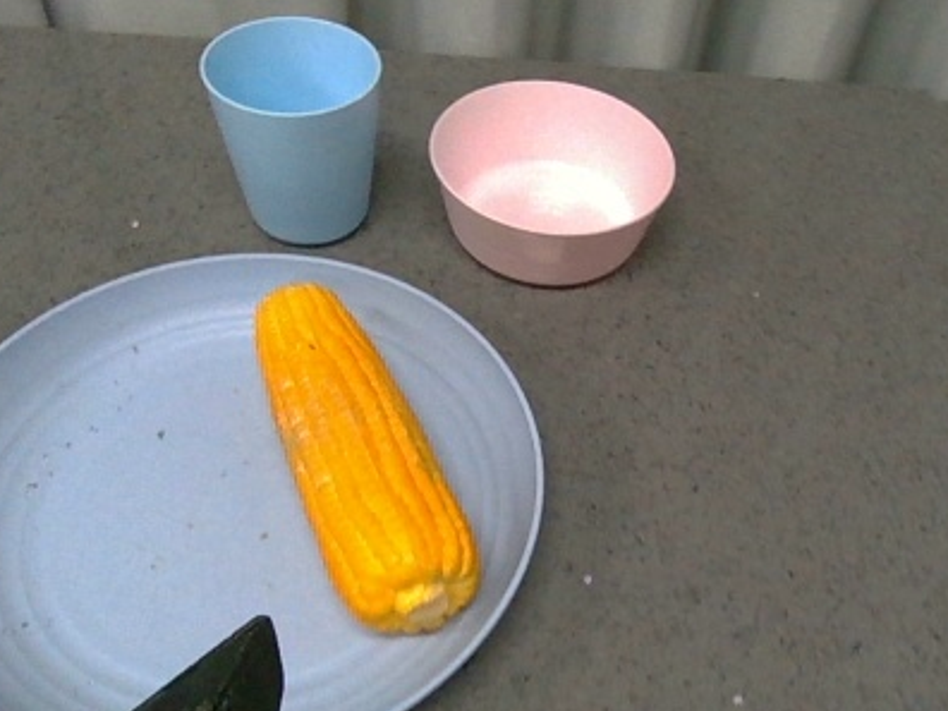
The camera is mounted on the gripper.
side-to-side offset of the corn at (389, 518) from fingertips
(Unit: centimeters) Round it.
That's 7 centimeters left.
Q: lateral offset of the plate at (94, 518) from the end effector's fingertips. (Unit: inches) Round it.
Roughly 7 inches left.
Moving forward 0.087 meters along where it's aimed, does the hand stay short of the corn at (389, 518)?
Yep.
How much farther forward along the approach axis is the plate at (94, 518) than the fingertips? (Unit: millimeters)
About 210 millimeters.
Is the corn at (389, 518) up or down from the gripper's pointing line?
Go down.
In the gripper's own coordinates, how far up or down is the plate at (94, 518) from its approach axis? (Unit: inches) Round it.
Move 5 inches down.
